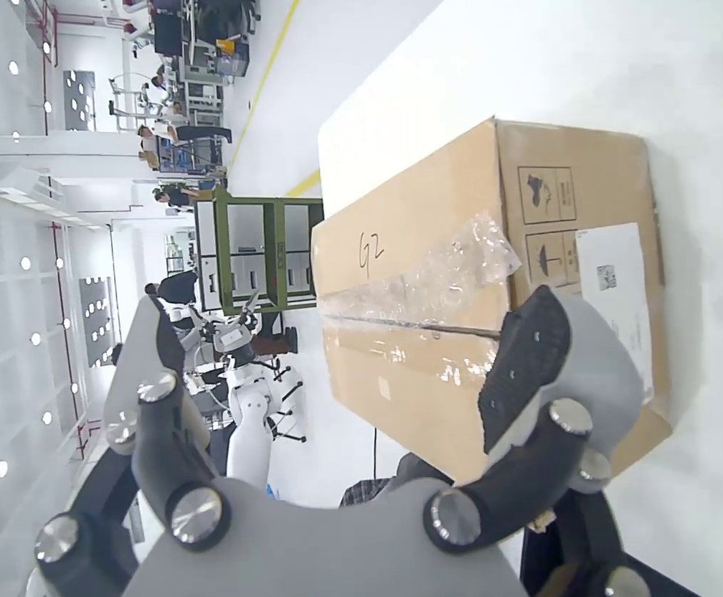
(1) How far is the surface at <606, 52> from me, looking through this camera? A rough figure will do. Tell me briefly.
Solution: I'd estimate 0.27 metres.
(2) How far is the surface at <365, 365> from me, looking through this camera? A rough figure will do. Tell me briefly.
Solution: I'd estimate 0.38 metres.
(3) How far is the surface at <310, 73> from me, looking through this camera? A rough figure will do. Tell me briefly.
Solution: I'd estimate 2.54 metres.
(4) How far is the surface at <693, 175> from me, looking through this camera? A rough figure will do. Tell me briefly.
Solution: I'd estimate 0.23 metres.
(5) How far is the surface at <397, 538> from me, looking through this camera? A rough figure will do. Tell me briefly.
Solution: I'd estimate 0.06 metres.
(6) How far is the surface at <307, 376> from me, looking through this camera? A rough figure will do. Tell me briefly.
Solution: I'd estimate 3.10 metres.
